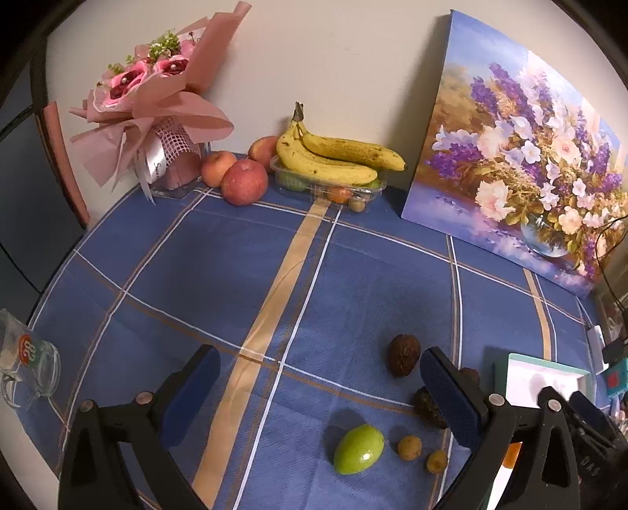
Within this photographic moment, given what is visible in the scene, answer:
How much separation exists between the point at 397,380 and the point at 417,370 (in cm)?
2.7

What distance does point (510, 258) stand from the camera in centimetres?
35.9

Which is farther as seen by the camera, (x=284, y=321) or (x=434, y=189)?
(x=434, y=189)

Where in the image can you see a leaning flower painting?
(522, 156)

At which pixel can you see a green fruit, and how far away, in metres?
(358, 449), 0.159 metres

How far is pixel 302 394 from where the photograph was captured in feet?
0.699

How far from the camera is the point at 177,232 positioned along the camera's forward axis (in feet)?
1.048

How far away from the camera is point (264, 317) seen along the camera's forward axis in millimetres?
257

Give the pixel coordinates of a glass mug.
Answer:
(23,365)

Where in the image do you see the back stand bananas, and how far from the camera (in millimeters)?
[336,154], 354 millimeters

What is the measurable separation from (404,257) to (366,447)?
25.2 cm

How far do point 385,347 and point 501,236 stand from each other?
1.035 ft

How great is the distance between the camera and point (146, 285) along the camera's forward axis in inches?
10.25

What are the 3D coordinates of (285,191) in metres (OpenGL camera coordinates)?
(-0.056, 0.147, -0.396)

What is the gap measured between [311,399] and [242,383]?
0.069m

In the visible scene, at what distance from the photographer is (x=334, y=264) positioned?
309 mm

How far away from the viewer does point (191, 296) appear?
0.261 meters

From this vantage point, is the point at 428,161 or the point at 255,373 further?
the point at 428,161

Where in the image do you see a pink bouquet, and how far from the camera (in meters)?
[156, 102], 0.181 meters

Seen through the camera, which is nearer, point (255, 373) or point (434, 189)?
point (255, 373)

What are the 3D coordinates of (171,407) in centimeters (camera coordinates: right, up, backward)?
(-4.8, -4.3, -6.0)

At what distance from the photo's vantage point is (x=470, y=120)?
0.248 meters
